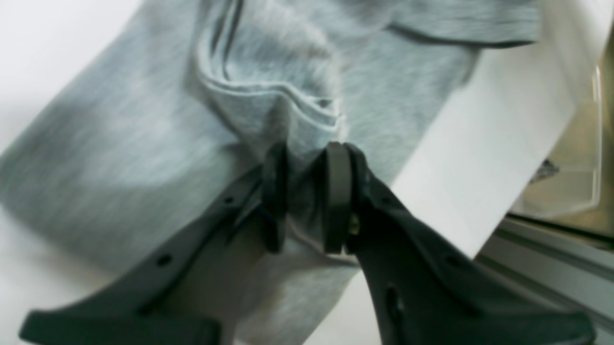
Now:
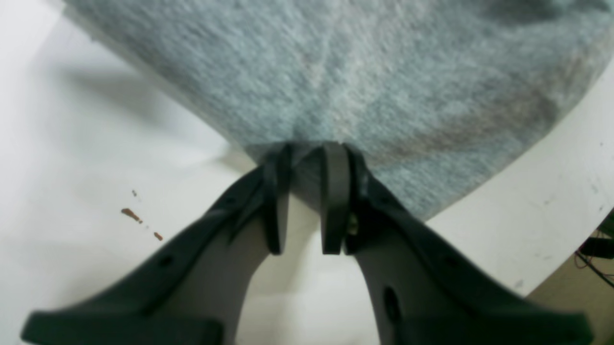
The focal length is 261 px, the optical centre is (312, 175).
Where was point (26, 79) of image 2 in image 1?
out of view
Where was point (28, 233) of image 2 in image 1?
out of view
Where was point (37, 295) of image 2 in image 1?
out of view
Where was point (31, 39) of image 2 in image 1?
out of view
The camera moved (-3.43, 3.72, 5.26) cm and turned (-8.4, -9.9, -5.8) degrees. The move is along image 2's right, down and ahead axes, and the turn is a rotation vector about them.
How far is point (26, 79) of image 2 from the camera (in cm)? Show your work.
Same point in image 1: out of view, so can't triangulate
Estimated depth ≈ 10.7 cm
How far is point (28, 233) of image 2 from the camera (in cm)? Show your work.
Same point in image 1: out of view, so can't triangulate
Estimated depth ≈ 12.9 cm
